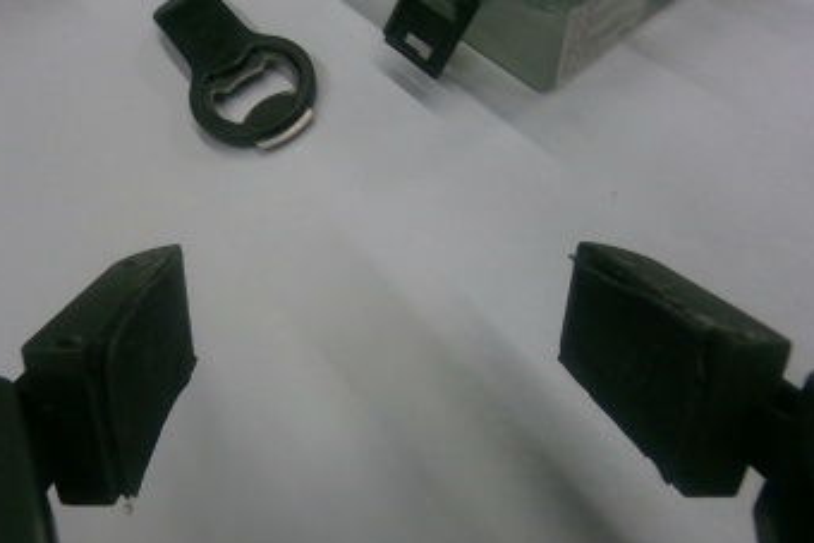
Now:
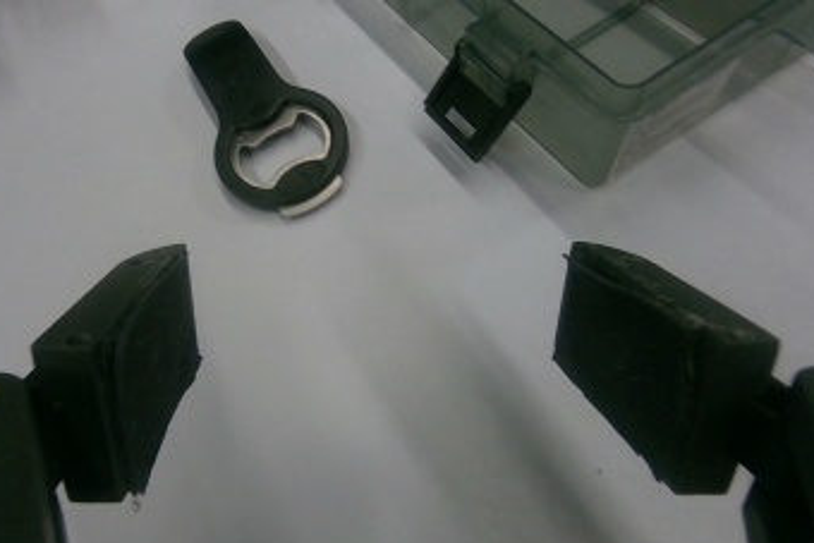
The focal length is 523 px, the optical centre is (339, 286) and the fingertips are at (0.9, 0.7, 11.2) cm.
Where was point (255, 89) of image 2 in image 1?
[224, 40]
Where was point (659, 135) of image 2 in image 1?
[599, 35]
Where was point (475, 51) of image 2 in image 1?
out of view
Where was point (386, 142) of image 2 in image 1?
[350, 74]
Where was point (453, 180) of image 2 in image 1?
[416, 101]
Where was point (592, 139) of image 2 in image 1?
[536, 44]
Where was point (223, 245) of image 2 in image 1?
[203, 186]
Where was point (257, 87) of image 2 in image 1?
[225, 38]
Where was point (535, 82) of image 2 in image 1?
out of view
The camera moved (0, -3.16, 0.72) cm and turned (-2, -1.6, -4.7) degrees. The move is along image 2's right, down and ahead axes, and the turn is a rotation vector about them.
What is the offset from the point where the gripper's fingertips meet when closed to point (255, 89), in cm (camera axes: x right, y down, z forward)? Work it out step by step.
Match in image 1: (224, 40)
Lens distortion: small
Corrected for the turn = (224, 40) rotated by (2, 1.6, 4.7) degrees = (259, 11)
Shift in y = 11 − 89 = -78 px
Pixels from centre = 11 − 286 = -275 px
Depth = (focal length × move down − pixels from centre × move ahead) / shift = (523 × (-3.16) − (-275) × 0.72) / (-78) = (-1652.68 − (-198)) / (-78) = -1454.68 / (-78) = 18.6 cm
Right of the camera = (x − centre x) × depth / focal length = (255 − 339) × 18.6 / 523 = -3.0 cm
Down from the camera = (y − centre y) × depth / focal length = (89 − 286) × 18.6 / 523 = -7.0 cm
Offset = (right, down, depth) − fingertips = (-3.0, -7.0, 18.6) − (0.9, 0.7, 11.2) = (-3.9, -7.7, 7.4) cm
Between the fingers? no
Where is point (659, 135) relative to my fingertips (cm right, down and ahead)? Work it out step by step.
Match in image 1: (599, 35)
Lens distortion: small
Corrected for the turn = (599, 35) rotated by (2, 1.6, 4.7) degrees = (643, 32)
Shift in y = 32 − 135 = -103 px
Pixels from centre = 32 − 286 = -254 px
Depth = (focal length × move down − pixels from centre × move ahead) / shift = (523 × (-3.16) − (-254) × 0.72) / (-103) = (-1652.68 − (-182.88)) / (-103) = -1469.8 / (-103) = 14.3 cm
Right of the camera ≈ 8.9 cm
Down from the camera ≈ -4.2 cm
Offset = (right, down, depth) − fingertips = (8.9, -4.2, 14.3) − (0.9, 0.7, 11.2) = (8.0, -4.9, 3.1) cm
Between the fingers? no
